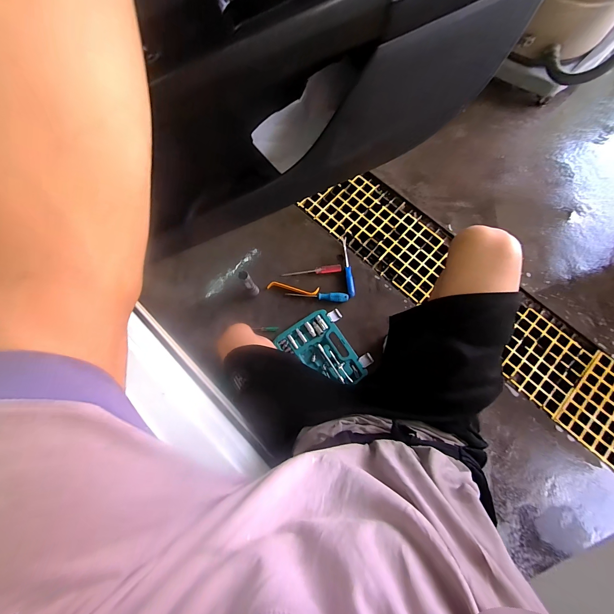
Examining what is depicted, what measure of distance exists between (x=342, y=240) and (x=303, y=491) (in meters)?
0.843

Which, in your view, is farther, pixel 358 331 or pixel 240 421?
pixel 358 331

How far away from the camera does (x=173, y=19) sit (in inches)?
11.20

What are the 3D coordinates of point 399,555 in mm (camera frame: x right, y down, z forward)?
(60, 162, 189)

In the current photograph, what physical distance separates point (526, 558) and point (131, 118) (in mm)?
1179

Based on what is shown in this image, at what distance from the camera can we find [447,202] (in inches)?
39.77

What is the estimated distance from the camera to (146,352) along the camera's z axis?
63.3 centimetres

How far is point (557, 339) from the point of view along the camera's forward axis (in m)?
0.913

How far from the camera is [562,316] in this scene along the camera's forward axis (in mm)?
907

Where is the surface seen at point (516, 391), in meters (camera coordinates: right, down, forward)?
(0.626, 0.251, 0.863)

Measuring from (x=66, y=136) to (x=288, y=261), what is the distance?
87.6cm

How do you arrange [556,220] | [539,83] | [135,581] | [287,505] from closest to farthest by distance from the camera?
[135,581] → [287,505] → [556,220] → [539,83]

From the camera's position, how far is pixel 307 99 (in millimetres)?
488

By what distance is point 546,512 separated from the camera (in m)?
0.791

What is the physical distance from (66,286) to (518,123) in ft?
4.658

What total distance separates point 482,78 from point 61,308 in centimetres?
63.9

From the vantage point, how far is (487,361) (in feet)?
1.567

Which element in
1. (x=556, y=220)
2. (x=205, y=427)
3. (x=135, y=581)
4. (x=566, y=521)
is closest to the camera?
(x=135, y=581)

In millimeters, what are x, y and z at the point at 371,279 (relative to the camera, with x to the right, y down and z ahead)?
(217, -92, 967)

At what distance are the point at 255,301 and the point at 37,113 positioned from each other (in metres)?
0.841

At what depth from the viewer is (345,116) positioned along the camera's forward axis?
418mm

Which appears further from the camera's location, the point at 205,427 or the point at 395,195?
the point at 395,195

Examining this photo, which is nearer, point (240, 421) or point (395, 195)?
point (240, 421)
